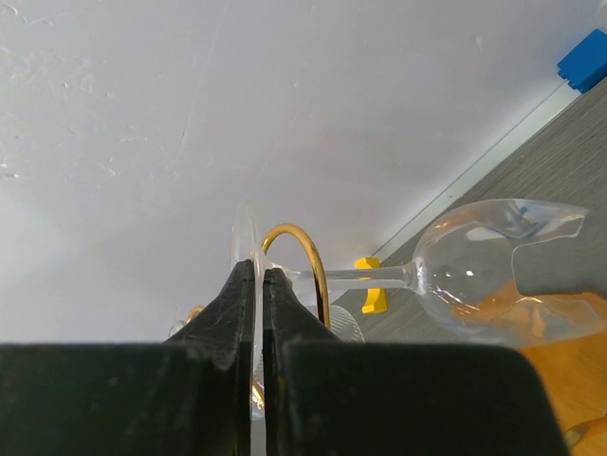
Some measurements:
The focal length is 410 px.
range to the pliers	pliers not visible
the point at column 600, row 395 to the point at column 33, row 115 depth separation	47 millimeters
depth to the point at column 27, row 152	324 millimeters
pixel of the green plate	no green plate in view
